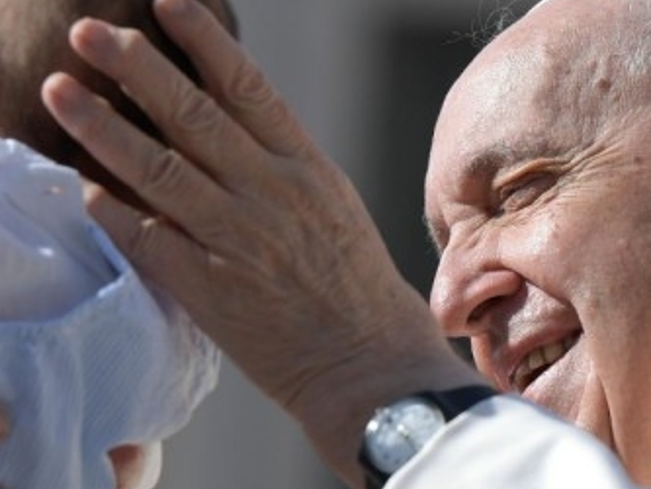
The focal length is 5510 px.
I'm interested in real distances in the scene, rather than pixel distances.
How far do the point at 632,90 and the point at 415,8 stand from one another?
629 inches

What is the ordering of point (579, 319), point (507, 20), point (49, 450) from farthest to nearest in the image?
point (507, 20) > point (579, 319) > point (49, 450)

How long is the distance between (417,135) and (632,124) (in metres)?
15.7

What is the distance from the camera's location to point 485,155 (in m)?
7.01

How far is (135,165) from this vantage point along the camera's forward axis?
5.57 metres

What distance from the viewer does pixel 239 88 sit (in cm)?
566

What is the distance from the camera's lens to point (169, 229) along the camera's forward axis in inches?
223

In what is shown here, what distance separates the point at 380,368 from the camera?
18.3 ft

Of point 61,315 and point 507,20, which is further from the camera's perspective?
point 507,20

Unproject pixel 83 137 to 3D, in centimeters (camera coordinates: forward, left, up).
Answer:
(556, 24, 11)

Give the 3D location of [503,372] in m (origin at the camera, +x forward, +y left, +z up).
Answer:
(6.76, -0.22, -0.16)

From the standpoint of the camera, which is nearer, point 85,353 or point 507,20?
point 85,353

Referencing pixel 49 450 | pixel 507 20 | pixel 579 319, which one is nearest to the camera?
pixel 49 450

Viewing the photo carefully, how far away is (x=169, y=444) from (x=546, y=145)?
14.0 m

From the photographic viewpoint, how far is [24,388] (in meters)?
5.46

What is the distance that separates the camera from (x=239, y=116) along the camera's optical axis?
5683mm

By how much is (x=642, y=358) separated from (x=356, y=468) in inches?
40.1

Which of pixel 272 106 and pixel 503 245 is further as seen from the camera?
pixel 503 245

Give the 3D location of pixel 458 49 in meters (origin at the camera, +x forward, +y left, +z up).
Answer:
(22.35, -0.54, 0.79)

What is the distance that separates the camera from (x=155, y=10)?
568cm

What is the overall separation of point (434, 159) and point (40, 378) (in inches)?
74.3

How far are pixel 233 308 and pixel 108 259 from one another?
144mm

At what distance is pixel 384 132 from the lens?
22.5 metres
